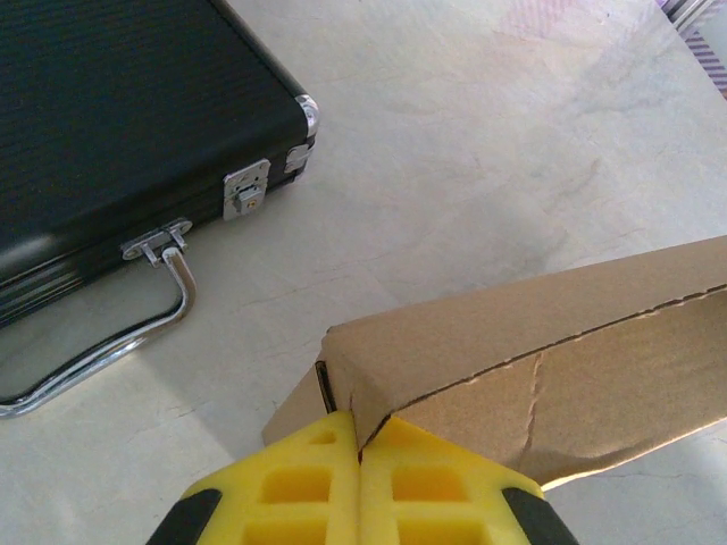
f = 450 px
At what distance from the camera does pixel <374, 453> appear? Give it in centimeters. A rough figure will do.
About 7 centimeters.
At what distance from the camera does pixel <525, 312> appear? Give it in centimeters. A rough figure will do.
About 10 centimeters.
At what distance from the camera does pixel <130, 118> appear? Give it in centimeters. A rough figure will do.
About 20 centimeters.
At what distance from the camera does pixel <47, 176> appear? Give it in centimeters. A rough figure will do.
About 18 centimeters.
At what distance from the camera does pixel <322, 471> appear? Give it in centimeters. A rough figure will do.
About 7 centimeters.
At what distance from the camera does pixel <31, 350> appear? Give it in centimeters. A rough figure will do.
About 21 centimeters.
